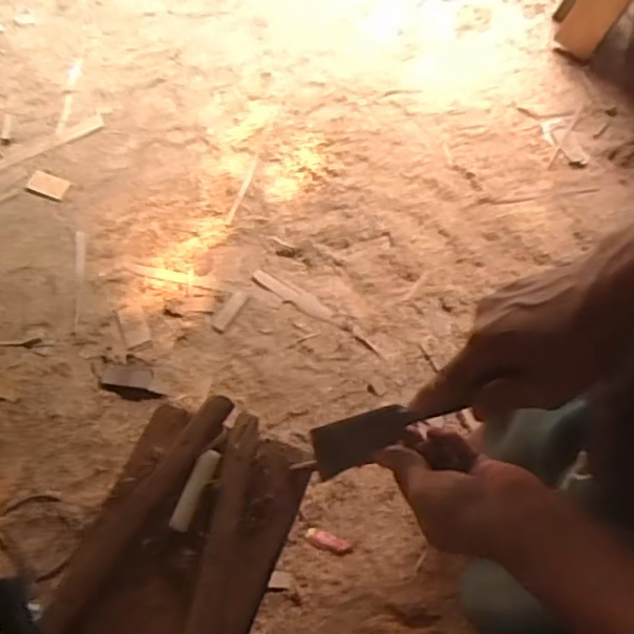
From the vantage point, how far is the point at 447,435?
0.499m

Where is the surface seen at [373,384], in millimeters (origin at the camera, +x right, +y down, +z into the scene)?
(113, 136, 1292)

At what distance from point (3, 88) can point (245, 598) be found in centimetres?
152.2

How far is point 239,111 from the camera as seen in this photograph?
1616mm

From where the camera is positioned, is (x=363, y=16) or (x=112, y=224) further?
(x=363, y=16)

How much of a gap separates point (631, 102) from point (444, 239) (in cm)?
59.8

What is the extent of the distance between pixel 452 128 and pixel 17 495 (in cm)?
123.4

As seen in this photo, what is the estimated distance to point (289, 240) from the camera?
1454 mm

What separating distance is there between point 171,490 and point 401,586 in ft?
2.265

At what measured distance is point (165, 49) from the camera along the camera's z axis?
1670 millimetres

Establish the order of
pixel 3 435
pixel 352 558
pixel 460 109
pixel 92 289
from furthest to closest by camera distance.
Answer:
pixel 460 109, pixel 92 289, pixel 3 435, pixel 352 558

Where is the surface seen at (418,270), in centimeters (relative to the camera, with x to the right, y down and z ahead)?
(22.3, -10.3, 141.5)

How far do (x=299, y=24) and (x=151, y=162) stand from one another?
22.18 inches

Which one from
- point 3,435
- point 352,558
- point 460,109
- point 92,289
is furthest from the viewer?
point 460,109

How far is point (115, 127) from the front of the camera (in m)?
1.567

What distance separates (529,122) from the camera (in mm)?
1540

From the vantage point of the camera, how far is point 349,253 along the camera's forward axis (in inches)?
56.93

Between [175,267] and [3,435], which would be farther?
[175,267]

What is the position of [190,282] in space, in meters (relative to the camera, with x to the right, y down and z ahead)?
(-0.278, -0.075, 1.412)

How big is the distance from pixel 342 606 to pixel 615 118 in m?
1.252

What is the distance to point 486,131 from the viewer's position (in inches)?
60.97

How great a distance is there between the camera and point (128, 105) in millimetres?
1596

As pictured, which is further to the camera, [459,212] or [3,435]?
[459,212]
